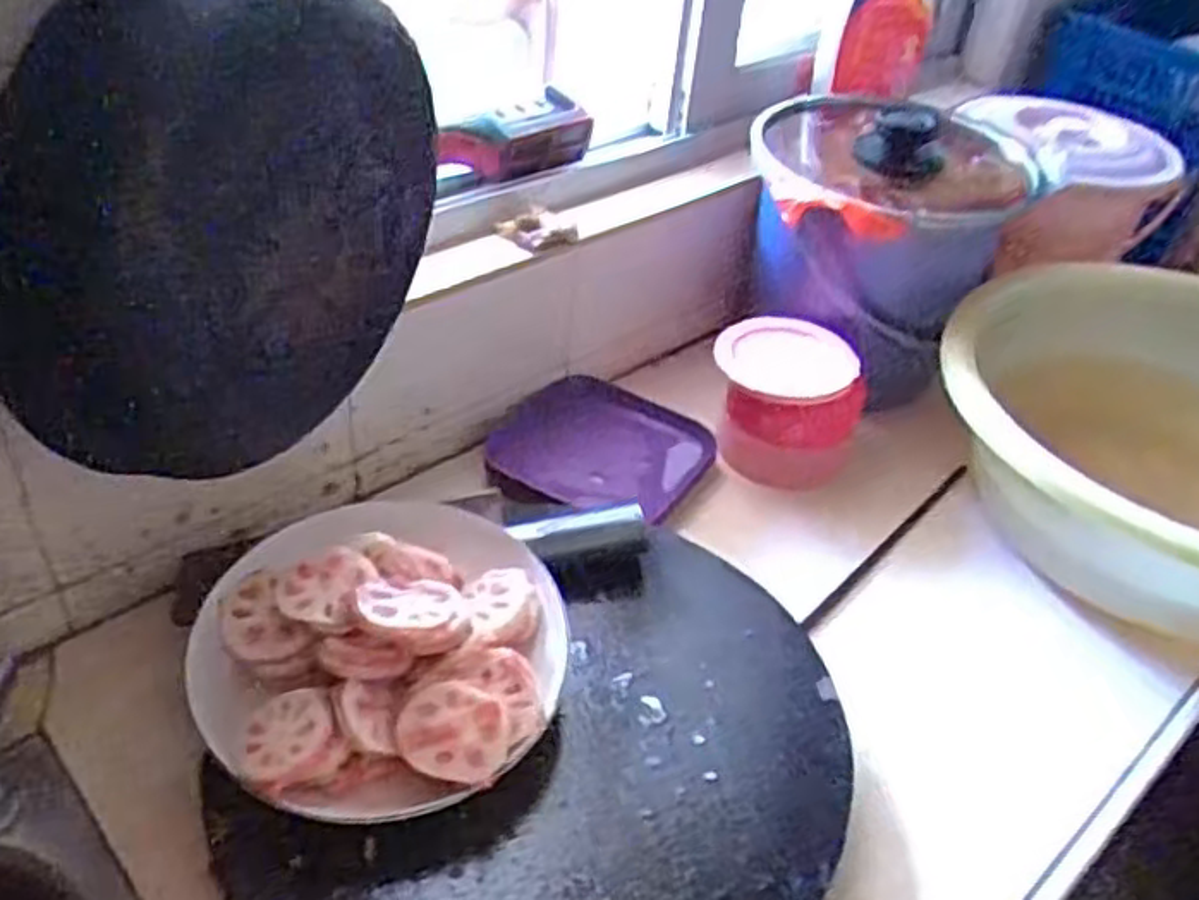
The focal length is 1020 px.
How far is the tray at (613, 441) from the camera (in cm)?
77.9
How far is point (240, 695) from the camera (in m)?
0.499
